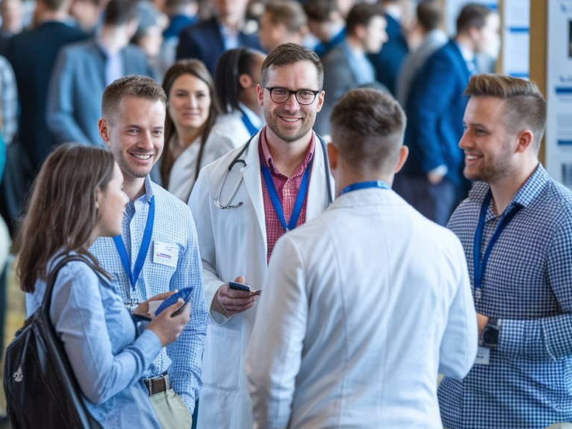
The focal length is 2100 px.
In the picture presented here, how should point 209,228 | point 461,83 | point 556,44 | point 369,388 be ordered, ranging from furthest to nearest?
point 461,83
point 556,44
point 209,228
point 369,388

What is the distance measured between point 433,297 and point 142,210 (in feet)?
5.08

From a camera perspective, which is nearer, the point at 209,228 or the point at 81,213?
the point at 81,213

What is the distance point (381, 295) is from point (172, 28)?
14.9 meters

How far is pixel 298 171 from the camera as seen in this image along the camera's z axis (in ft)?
20.9

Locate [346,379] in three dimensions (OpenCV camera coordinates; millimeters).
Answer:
(130, 355, 4536)

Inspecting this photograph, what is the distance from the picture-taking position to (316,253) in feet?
14.8

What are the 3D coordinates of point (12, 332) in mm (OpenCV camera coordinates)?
(-1724, 746, 13213)

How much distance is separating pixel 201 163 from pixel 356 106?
11.9 ft

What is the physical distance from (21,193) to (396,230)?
9566 mm

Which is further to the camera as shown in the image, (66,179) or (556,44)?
(556,44)

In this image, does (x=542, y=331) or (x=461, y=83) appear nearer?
(x=542, y=331)

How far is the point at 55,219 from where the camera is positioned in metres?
4.98

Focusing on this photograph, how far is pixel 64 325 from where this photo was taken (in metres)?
4.83

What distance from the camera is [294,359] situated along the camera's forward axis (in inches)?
178

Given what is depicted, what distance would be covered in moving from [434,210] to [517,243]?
8561 millimetres

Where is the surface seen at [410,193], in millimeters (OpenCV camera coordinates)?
(841, -145, 14199)

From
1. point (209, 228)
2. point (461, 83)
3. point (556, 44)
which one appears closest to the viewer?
point (209, 228)

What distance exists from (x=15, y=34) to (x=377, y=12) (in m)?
2.75

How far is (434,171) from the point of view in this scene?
14.0 metres

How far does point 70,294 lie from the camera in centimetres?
480

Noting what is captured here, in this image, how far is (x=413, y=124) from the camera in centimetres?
1398

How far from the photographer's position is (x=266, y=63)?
6.40 meters
